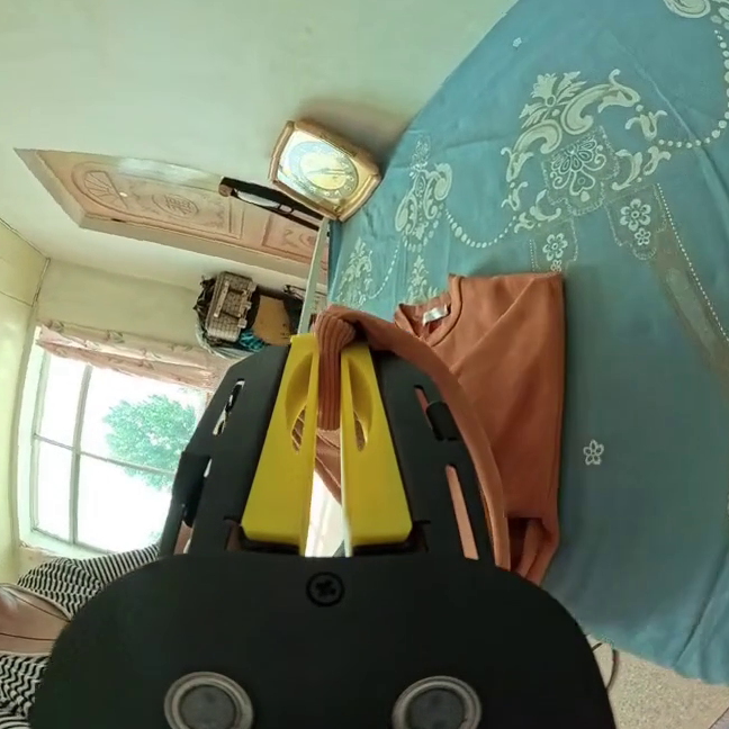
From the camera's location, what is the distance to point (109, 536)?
3130 millimetres

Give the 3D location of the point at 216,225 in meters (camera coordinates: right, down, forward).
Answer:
(-1.110, -1.055, 2.076)

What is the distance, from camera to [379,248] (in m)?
1.022

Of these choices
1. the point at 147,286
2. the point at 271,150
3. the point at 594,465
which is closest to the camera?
the point at 594,465

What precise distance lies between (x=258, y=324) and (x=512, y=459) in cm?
294.7

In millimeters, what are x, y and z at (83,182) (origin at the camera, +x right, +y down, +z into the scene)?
(-1941, -1266, 1404)

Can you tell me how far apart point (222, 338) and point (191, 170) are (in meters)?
1.774

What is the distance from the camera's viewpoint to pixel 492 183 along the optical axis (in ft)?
1.761

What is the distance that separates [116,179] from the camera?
1.415m

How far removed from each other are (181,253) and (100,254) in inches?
47.67

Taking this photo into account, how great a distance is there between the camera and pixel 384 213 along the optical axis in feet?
3.357

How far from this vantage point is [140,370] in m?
3.114

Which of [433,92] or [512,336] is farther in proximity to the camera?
[433,92]

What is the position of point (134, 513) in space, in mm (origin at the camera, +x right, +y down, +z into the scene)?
(-3061, 2103, 3302)

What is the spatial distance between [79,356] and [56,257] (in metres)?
1.298

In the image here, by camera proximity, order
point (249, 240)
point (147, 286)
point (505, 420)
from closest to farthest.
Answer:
1. point (505, 420)
2. point (249, 240)
3. point (147, 286)

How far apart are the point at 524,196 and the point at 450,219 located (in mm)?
221

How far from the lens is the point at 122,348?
3002 mm

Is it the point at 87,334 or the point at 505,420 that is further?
the point at 87,334

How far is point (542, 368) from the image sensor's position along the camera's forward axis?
0.366 metres

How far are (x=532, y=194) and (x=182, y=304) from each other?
152.19 inches

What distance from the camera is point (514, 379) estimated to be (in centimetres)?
40.3

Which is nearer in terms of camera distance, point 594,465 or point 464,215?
point 594,465
